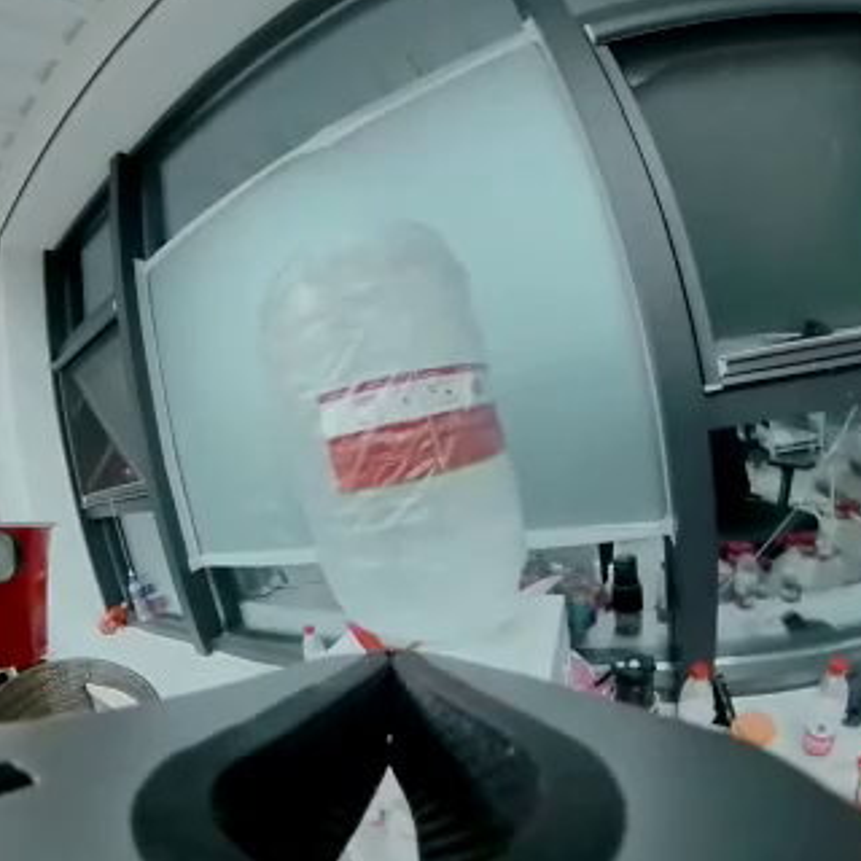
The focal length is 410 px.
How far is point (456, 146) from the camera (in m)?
0.860
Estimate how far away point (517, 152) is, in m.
0.800
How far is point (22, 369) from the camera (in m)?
1.752
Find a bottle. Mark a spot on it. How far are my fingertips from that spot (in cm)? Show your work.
Where the fingertips would meet: pixel (367, 644), depth ≈ 10.7 cm
Bottle: pixel (369, 337), depth ≈ 36.6 cm
Ahead = object depth - fingertip depth = 36.6 - 10.7 = 25.9 cm
Right of the fingertips ≈ -1.4 cm
Down from the fingertips ≈ -15.9 cm
Straight-line distance = √(ahead² + right² + down²) = √(25.9² + (-1.4)² + (-15.9)²) = 30.4 cm
